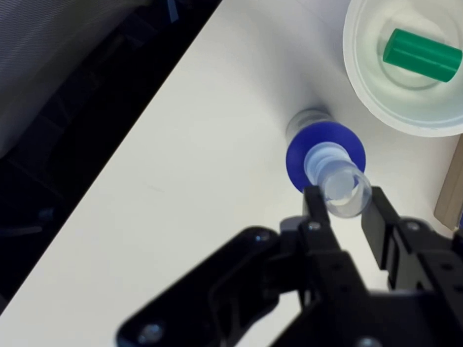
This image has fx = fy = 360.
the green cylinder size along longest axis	2.6 inches
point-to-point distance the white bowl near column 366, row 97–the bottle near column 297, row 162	4.1 inches
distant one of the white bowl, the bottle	the white bowl
